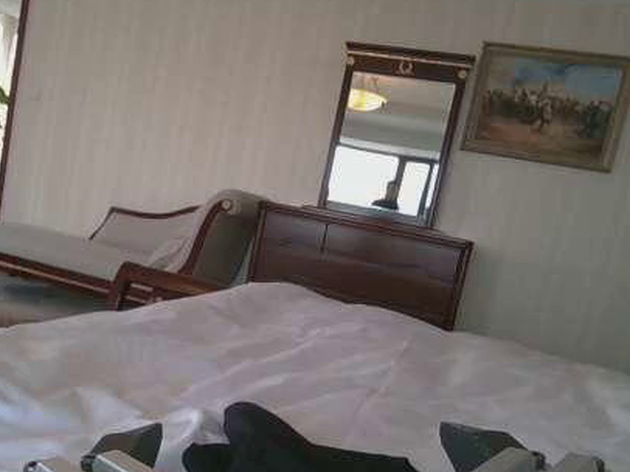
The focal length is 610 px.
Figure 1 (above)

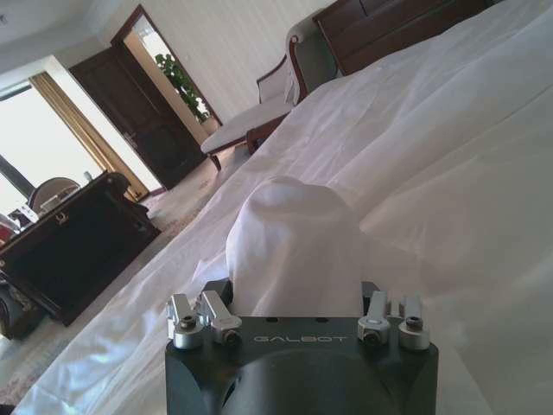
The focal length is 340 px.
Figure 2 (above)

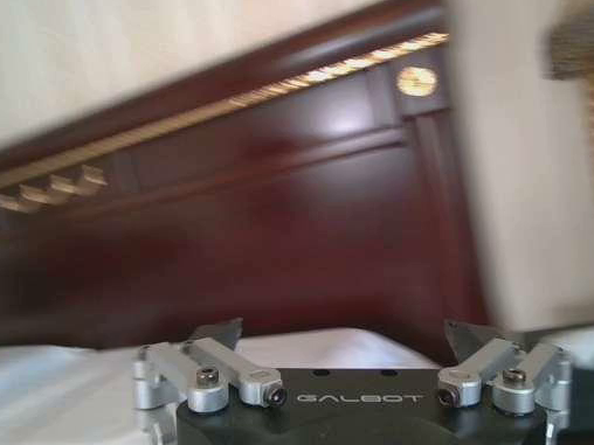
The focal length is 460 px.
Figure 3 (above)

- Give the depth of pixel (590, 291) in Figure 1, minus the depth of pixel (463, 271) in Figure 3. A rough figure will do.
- 2.5 m
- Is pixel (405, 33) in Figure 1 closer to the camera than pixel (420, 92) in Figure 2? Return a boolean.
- False
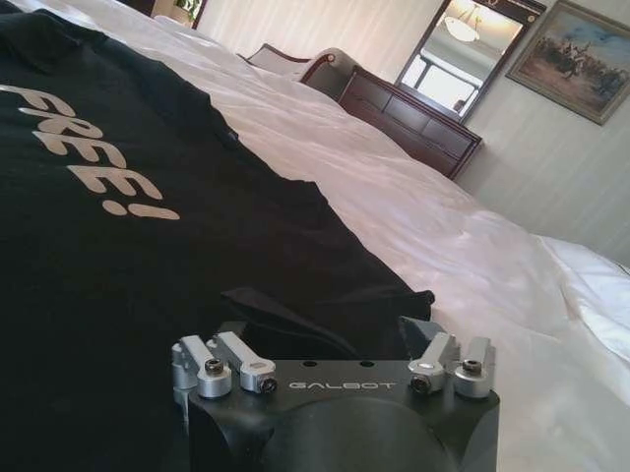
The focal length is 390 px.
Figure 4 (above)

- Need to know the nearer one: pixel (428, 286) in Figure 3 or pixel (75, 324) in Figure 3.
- Pixel (428, 286) in Figure 3
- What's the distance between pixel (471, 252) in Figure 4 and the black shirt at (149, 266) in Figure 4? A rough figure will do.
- Around 0.5 m
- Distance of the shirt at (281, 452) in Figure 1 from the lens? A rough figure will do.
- Around 0.4 m
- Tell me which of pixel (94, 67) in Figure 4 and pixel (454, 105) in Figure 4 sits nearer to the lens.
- Pixel (94, 67) in Figure 4
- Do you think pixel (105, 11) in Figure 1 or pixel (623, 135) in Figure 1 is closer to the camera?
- Pixel (623, 135) in Figure 1
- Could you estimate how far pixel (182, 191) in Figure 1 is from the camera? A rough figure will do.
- Around 3.8 m
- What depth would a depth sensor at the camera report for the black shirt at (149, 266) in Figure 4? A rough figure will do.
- Around 0.2 m
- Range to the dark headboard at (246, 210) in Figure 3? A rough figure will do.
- Around 0.9 m
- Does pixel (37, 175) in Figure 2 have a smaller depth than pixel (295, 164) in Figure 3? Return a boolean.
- False
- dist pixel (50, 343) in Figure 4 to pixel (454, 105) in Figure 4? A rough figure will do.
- Around 3.4 m
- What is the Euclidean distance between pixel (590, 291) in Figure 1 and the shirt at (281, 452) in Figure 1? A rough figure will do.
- Around 3.2 m
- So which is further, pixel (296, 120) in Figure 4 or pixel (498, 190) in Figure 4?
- Pixel (498, 190) in Figure 4
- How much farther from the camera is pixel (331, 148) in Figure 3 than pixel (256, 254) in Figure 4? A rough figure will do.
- 0.6 m
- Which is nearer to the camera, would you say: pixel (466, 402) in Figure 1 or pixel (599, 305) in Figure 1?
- Pixel (466, 402) in Figure 1
